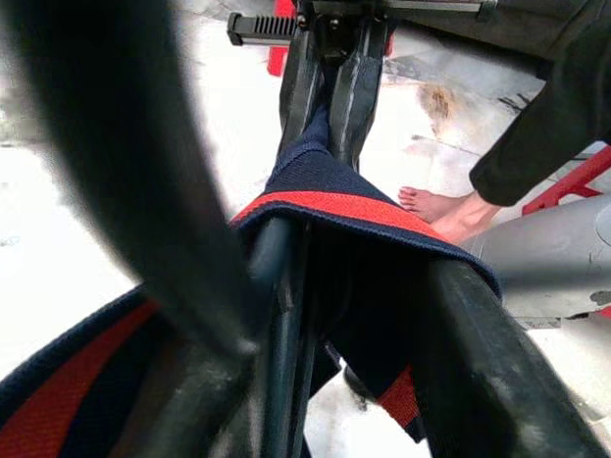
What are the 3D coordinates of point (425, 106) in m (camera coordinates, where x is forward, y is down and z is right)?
(1.148, -0.358, 0.349)

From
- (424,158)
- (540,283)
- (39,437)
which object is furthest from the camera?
(424,158)

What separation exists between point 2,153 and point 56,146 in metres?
1.19

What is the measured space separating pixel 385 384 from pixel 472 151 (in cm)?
110.8

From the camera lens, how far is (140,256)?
0.05 meters

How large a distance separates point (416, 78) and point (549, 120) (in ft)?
2.06

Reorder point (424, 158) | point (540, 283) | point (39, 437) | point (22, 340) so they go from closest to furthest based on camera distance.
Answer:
1. point (39, 437)
2. point (540, 283)
3. point (22, 340)
4. point (424, 158)

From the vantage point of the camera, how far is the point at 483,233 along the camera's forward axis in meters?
0.38

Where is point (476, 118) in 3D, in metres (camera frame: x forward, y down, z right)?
(1.142, -0.322, 0.496)

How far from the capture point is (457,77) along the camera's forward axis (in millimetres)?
1216

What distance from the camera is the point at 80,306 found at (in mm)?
800

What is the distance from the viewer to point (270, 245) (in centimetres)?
7.4

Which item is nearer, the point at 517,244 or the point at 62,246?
the point at 517,244

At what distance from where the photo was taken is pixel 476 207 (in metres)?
0.80

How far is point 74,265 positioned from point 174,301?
917 mm

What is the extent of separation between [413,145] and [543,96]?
43.1 cm

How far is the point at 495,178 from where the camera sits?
757 millimetres

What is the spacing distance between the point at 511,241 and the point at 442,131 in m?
0.85

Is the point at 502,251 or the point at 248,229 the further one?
the point at 502,251

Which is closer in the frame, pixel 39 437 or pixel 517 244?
pixel 39 437

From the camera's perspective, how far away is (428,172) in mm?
1038

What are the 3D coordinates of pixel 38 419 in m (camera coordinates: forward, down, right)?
(0.068, 0.033, -0.046)

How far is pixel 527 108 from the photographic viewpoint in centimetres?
69.7
